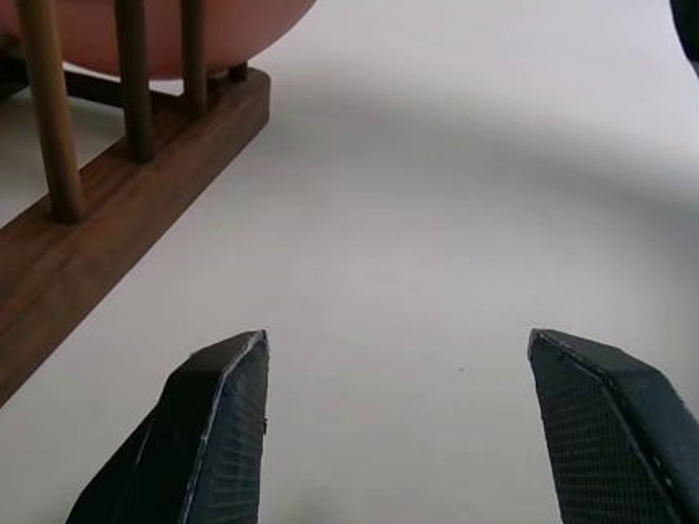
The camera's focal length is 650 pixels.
> What's the as-the-crow-flies distance from point (609, 469) to point (392, 366)?
A: 5 centimetres
B: 2 centimetres
C: 10 centimetres
C
> what is distance of point (445, 474) to the camera
A: 14 centimetres
B: 20 centimetres
A
> Tell me how far into the scene point (458, 276) sits, measured from the camera.
A: 20 centimetres
B: 14 centimetres
A
> Please report the distance between the lens and point (276, 237).
A: 40 centimetres
B: 75 centimetres
C: 11 centimetres
D: 21 centimetres
D
> Tell me how far into the scene point (392, 366) sits, measured from the camera.
A: 26 centimetres
B: 17 centimetres
B
> Quick one: point (20, 255) or point (170, 430), which is farther out from the camera?
A: point (20, 255)
B: point (170, 430)
A
